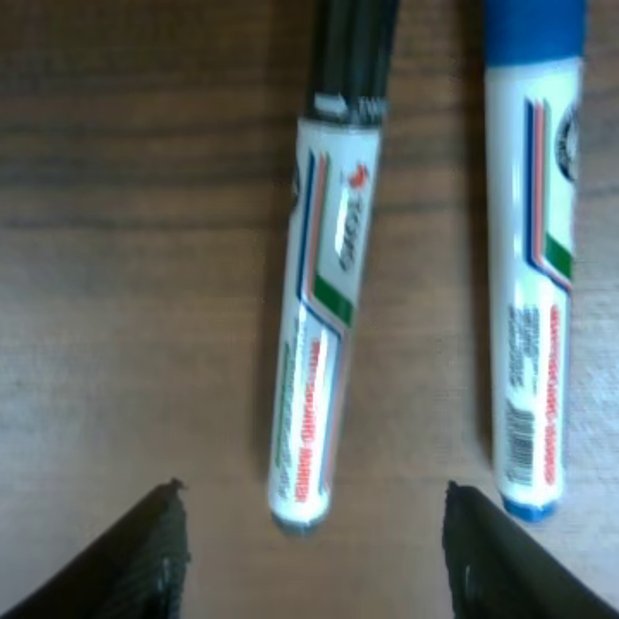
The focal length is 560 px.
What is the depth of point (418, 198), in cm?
11.5
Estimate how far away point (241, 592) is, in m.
0.175
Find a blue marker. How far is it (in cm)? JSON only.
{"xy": [532, 26], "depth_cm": 8.7}
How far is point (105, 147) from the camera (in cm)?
11.7
